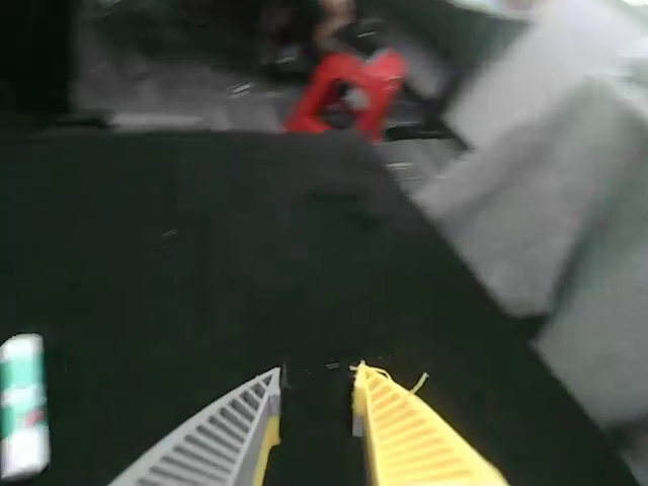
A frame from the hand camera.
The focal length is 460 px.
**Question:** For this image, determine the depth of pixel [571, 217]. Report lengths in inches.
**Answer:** Around 22.1 in.

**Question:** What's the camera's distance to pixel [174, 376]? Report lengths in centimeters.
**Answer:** It's about 33.4 cm away.

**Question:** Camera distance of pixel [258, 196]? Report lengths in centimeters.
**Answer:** 46.8 cm.

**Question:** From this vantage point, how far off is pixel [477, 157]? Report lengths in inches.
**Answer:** I'd say 24.1 in.

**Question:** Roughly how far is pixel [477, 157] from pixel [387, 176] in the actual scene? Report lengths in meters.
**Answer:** Estimated: 0.131 m.

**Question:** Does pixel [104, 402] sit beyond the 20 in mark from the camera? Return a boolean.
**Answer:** False

